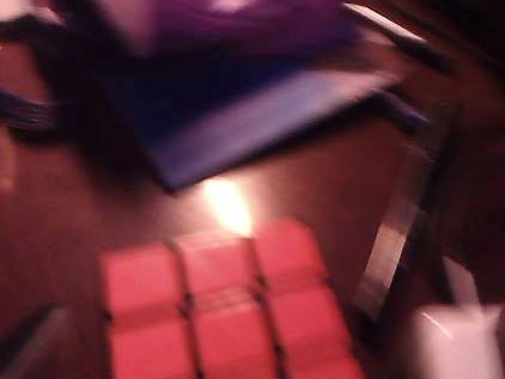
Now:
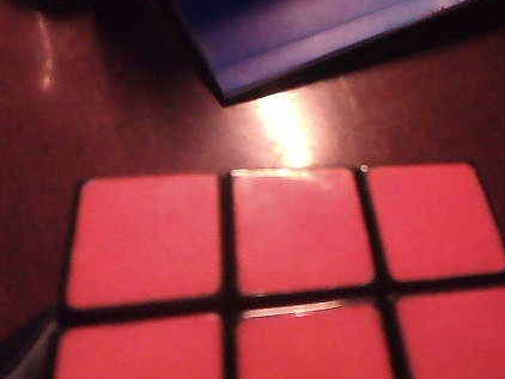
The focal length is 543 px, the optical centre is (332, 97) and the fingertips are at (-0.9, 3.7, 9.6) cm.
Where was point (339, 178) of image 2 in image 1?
[238, 244]
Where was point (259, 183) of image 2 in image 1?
[195, 250]
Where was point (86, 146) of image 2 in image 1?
[77, 232]
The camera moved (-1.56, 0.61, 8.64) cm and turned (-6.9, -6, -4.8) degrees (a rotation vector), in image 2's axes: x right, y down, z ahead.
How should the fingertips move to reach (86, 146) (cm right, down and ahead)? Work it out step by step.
Same point in image 1: (77, 232)
Lens distortion: small
With the camera's turn undone = (77, 232) rotated by (6.9, 6, 4.8) degrees = (141, 142)
Parallax in x = 141 - 86 = 55 px
Pixels from centre = 141 - 332 = -191 px
Depth = (focal length · move right - pixels from centre · move ahead) / parallax = (543 · (-1.56) - (-191) · 8.64) / 55 = (-847.08 - (-1650.24)) / 55 = 803.16 / 55 = 14.6 cm
Right of the camera = (x - centre x) · depth / focal length = (86 - 332) · 14.6 / 543 = -6.6 cm
Down from the camera = (y - centre y) · depth / focal length = (146 - 97) · 14.6 / 543 = 1.3 cm
From the fingertips = (right, down, depth) - fingertips = (-6.6, 1.3, 14.6) - (-0.9, 3.7, 9.6) = (-5.7, -2.4, 5.0) cm
Would closing now pinch that exact spot? no
